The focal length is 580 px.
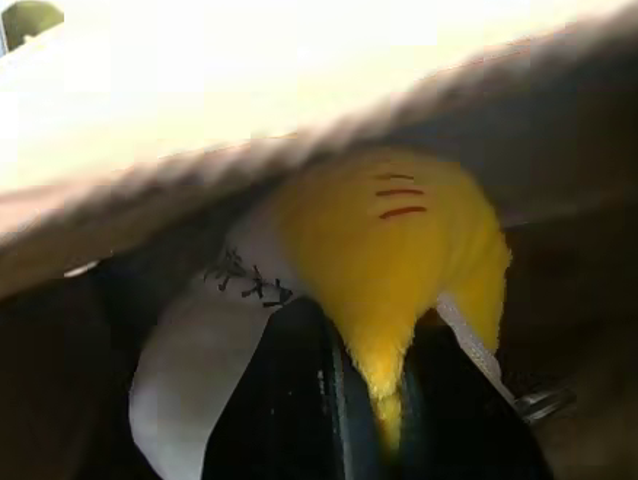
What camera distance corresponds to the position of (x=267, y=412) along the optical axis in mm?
62

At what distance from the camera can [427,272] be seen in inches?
3.18

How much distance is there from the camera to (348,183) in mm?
98

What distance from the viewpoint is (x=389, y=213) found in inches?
3.47

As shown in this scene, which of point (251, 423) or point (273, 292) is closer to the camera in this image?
point (251, 423)

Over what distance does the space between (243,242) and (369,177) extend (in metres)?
0.035

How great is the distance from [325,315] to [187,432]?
0.055 m

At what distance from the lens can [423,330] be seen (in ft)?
0.237

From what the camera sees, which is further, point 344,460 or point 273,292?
point 273,292

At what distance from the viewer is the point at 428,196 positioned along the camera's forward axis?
0.321ft

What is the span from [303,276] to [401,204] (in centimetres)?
1.9

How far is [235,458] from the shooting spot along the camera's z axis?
0.196 ft

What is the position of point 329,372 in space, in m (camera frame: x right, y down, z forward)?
(0.001, 0.015, 0.064)

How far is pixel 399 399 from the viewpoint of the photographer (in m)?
0.067

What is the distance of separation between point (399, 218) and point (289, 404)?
0.118ft

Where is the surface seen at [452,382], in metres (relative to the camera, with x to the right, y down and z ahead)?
(0.015, 0.016, 0.065)

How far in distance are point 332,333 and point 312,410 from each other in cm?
1.2

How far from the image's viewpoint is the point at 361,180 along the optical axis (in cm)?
9.9

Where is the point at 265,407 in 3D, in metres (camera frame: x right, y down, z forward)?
(-0.006, 0.019, 0.063)
